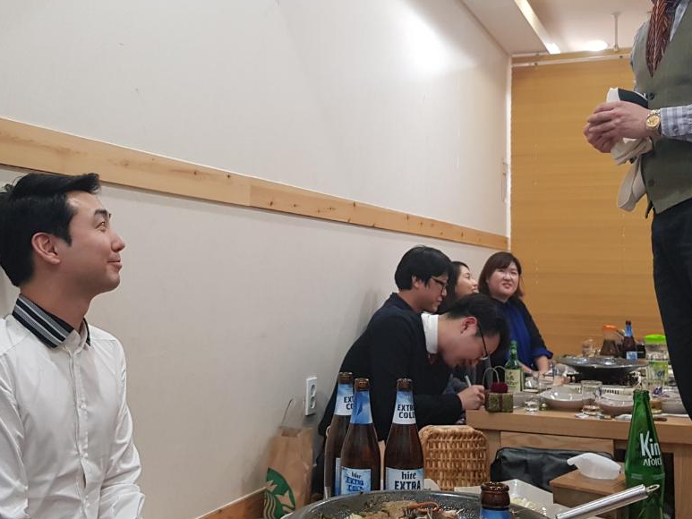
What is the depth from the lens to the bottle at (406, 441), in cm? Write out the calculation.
Edge pixels: (404, 378), (403, 490)
True size across the line of sight ≈ 19.4 cm
Size in pixels = √((404 − 403)² + (490 − 378)²) = 112 px
Focal length ≈ 860 px
Depth = focal length × true size / size in pixels = 860 × 19.4 / 112 = 149.0 cm
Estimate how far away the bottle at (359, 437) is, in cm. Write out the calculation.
Edge pixels: (360, 379), (359, 493)
True size across the line of sight ≈ 19.7 cm
Size in pixels = √((360 − 359)² + (493 − 379)²) = 114 px
Depth = focal length × true size / size in pixels = 860 × 19.7 / 114 = 148.6 cm
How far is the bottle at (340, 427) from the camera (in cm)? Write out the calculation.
Edge pixels: (346, 373), (326, 498)
True size across the line of sight ≈ 23.1 cm
Size in pixels = √((346 − 326)² + (498 − 373)²) = 127 px
Depth = focal length × true size / size in pixels = 860 × 23.1 / 127 = 156.4 cm
